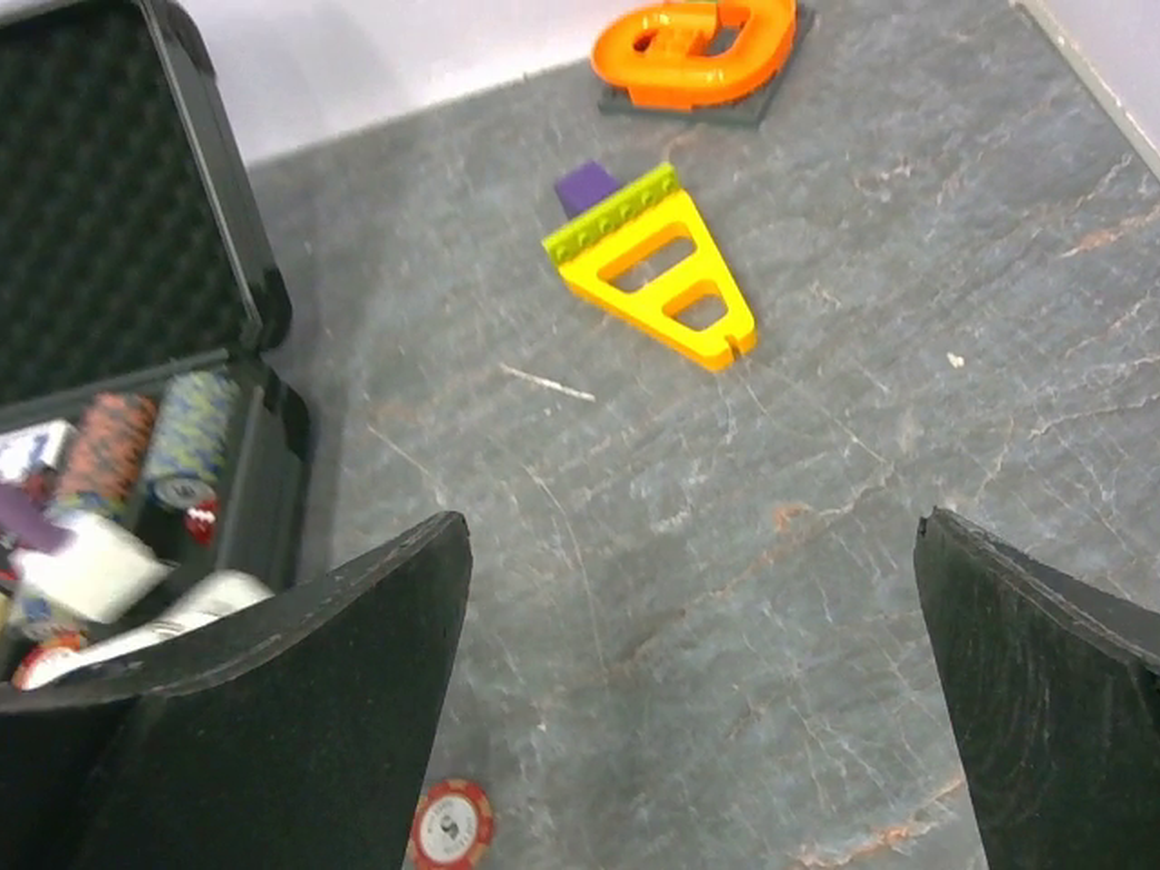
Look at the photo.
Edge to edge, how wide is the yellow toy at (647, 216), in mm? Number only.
74
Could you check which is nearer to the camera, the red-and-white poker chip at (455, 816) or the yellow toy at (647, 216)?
red-and-white poker chip
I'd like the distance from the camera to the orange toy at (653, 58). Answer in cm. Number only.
56.1
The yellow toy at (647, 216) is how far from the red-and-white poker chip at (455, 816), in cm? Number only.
34.9
